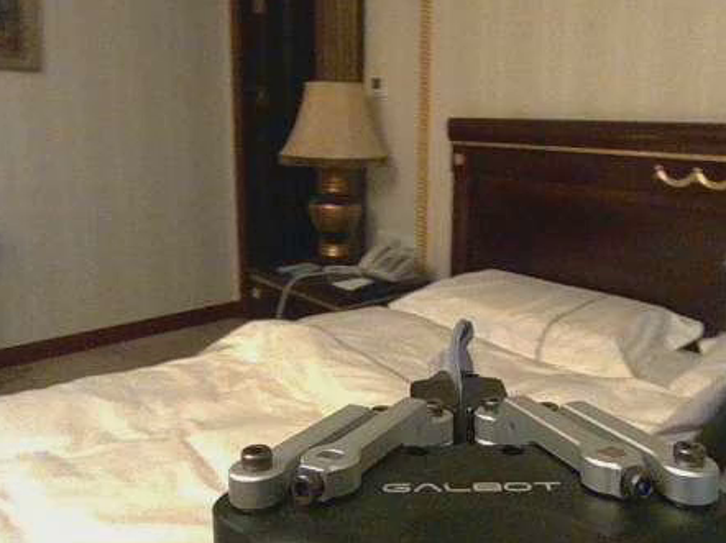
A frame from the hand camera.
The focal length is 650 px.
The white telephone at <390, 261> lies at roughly 2.47 metres from the camera.
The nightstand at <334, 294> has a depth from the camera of 2.29 metres.
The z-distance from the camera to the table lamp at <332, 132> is 2.49 metres.
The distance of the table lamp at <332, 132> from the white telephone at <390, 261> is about 0.55 metres.
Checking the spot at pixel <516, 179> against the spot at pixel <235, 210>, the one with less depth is the spot at pixel <516, 179>.
